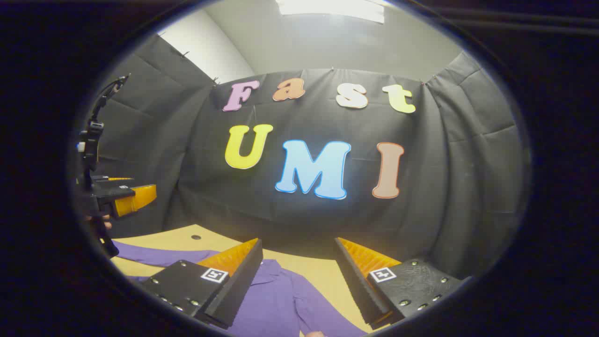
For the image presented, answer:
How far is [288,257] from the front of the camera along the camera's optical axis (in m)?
0.586

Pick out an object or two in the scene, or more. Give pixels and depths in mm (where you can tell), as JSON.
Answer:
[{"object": "table", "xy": [186, 238], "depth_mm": 486}, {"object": "shirt", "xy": [280, 301]}]

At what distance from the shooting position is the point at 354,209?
62.2 centimetres

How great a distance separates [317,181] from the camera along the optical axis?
678 mm

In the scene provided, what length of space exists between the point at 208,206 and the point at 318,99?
963 mm

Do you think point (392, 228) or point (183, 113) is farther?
point (183, 113)

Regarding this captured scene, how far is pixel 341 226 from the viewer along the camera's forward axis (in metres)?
0.621

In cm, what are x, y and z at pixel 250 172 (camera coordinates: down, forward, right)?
(-0.3, 75.7, -26.2)

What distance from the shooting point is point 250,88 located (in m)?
0.913

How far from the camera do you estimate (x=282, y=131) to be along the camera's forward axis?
0.772m

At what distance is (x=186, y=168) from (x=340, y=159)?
3.360 ft

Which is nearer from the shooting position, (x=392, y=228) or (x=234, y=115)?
(x=392, y=228)

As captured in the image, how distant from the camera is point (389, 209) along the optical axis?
588 millimetres

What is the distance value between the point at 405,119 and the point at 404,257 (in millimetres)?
829

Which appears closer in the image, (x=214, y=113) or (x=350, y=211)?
(x=350, y=211)

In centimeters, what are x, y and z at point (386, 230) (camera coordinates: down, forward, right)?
(31.0, 57.6, 40.7)

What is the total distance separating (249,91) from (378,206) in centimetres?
114.4

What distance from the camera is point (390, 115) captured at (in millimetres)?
658
